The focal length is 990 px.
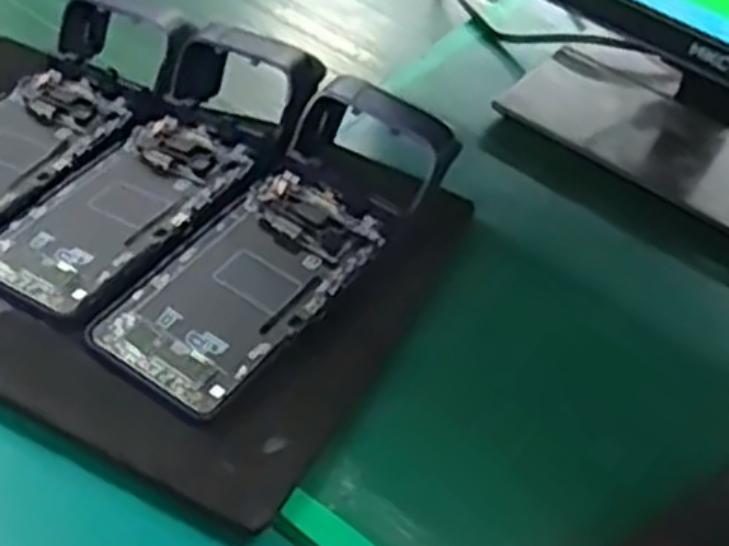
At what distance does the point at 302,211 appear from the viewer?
0.528 meters

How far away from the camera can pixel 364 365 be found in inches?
18.98

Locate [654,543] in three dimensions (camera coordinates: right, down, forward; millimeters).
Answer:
(124, 118, 431)

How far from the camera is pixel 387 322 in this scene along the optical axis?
0.501 metres

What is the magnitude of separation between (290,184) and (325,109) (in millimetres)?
60

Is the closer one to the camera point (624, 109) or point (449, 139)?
point (449, 139)

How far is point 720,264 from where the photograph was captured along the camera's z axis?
0.677 metres

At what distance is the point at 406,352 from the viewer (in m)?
0.494

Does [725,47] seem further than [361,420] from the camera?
Yes

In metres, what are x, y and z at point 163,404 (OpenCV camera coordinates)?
(-0.091, 0.060, 0.438)

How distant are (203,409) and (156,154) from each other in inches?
6.94

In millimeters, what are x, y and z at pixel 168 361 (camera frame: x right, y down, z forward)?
(-92, 41, 453)

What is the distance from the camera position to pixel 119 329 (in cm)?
46.1

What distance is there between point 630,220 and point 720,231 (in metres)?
0.058

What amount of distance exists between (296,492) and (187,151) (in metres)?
0.218

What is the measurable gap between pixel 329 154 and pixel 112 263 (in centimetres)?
15.4

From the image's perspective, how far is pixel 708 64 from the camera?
59.3 centimetres

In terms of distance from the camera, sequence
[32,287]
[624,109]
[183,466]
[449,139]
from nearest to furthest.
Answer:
[183,466], [32,287], [449,139], [624,109]

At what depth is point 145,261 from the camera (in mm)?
493

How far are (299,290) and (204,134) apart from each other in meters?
0.130

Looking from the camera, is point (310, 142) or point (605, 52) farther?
point (605, 52)

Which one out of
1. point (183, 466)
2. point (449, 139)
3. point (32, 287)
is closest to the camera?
point (183, 466)

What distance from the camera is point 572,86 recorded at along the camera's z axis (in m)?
0.675
